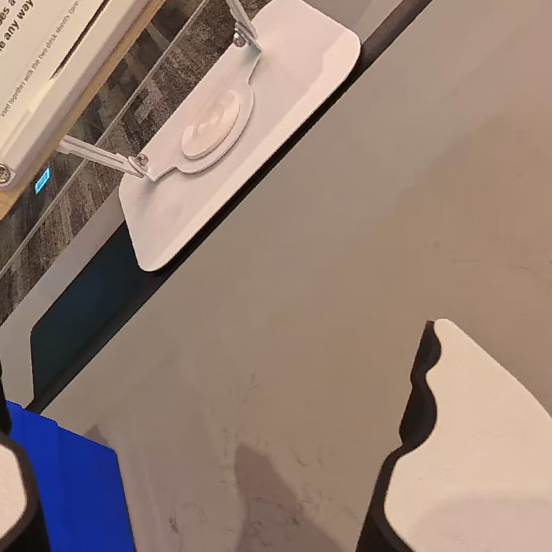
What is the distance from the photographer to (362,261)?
10.99 inches

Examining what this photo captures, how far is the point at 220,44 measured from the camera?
2256 millimetres

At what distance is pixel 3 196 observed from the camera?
307mm

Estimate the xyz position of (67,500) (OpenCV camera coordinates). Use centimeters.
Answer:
(-11.7, 12.5, 25.6)

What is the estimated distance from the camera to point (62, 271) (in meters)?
0.510

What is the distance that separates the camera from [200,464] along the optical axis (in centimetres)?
27.8

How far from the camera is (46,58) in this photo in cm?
28.0

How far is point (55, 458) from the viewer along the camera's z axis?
0.884ft

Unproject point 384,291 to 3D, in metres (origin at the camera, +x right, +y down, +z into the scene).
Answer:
(0.051, 0.010, 0.262)

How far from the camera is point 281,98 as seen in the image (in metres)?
0.393

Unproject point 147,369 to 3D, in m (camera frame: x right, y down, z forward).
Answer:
(-0.094, 0.069, 0.349)

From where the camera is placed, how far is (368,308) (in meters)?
0.262
